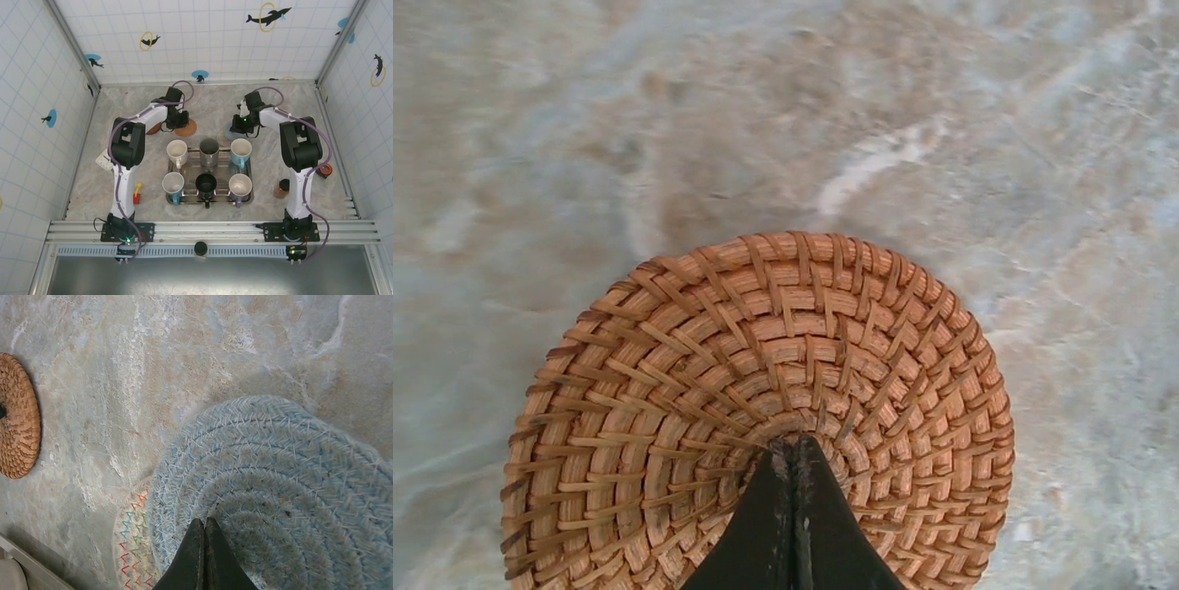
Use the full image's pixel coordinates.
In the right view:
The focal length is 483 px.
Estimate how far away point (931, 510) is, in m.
0.104
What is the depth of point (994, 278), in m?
0.111
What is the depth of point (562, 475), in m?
0.087
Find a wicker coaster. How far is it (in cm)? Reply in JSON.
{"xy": [700, 394], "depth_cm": 9.0}
